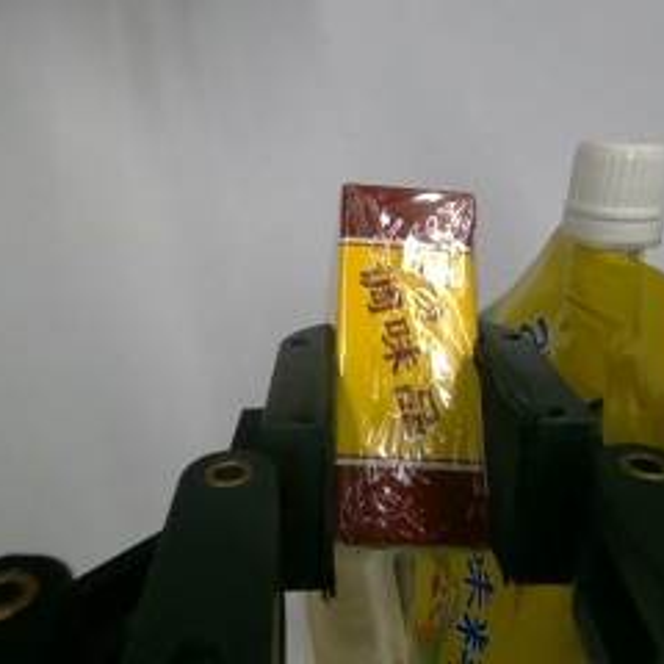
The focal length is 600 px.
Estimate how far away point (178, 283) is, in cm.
31.5
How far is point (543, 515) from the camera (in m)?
0.078
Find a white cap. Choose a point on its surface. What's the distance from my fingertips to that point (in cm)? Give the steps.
Where the fingertips would meet: at (394, 367), depth ≈ 11.2 cm
White cap: at (615, 206), depth ≈ 12.4 cm
Forward = object depth - fingertip depth = 12.4 - 11.2 = 1.2 cm
Right of the fingertips ≈ 4.7 cm
Down from the fingertips ≈ -3.3 cm
Total distance = √(forward² + right² + down²) = √(1.2² + 4.7² + (-3.3)²) = 5.9 cm
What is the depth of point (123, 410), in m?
0.295
